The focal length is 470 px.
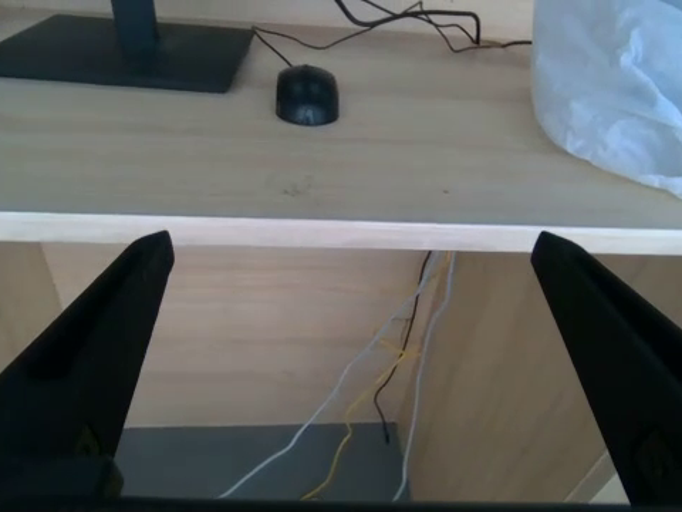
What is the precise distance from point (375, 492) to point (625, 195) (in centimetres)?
92.4

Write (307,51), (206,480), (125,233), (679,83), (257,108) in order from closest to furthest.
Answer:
(125,233) → (679,83) → (257,108) → (307,51) → (206,480)

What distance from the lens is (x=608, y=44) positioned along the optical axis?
12.75 inches

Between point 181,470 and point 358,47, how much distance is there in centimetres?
94.3

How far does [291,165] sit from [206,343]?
713 millimetres

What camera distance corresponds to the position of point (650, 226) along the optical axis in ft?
0.951

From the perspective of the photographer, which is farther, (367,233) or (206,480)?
(206,480)

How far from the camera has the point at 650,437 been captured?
8.5cm

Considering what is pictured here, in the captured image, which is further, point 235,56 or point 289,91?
point 235,56

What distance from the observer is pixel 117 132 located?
1.029 ft

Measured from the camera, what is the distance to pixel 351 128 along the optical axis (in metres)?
0.359

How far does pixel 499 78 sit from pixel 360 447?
2.866ft

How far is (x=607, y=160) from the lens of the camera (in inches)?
13.32

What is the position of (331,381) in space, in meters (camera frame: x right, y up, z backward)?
(-0.025, -0.287, -1.038)

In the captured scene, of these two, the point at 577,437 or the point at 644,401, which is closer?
the point at 644,401

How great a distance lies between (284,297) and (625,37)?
0.672m

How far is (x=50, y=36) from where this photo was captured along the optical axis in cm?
43.0

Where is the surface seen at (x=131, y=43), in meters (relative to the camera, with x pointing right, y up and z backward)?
(-0.202, 0.203, -0.433)

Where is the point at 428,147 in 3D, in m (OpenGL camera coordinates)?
(0.063, 0.080, -0.347)

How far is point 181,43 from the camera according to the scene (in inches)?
17.80

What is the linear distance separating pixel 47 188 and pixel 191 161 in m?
0.084

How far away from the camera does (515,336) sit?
64.5 centimetres

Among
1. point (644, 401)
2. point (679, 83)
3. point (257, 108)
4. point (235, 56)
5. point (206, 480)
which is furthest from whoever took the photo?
point (206, 480)
